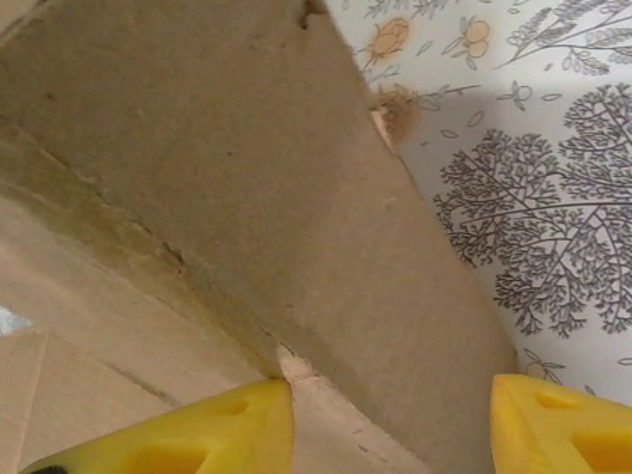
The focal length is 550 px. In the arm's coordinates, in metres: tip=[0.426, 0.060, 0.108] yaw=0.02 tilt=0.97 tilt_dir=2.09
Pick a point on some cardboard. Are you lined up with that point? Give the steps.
Cardboard: at (173, 186)
Going straight down, the gripper lands at: (567, 400)
Offset right in the image: about -0.002 m
Offset up in the image: about 0.026 m
Image right, in the arm's axes = (cos(yaw), sin(yaw)) = (cos(0.02), sin(0.02)) = (1.000, 0.020)
Image up, in the arm's axes = (-sin(yaw), cos(yaw)) = (-0.020, 1.000)
Move = offset right * image right + offset up * image up = -0.002 * (1.000, 0.020) + 0.026 * (-0.020, 1.000) = (-0.003, 0.026) m
New position = tip + move = (0.426, 0.060) + (-0.003, 0.026) = (0.423, 0.086) m
Distance to move = sqrt((-0.003)^2 + 0.026^2) = 0.026 m
Lined up (within 0.02 m)? 0.026 >= 0.02, so no
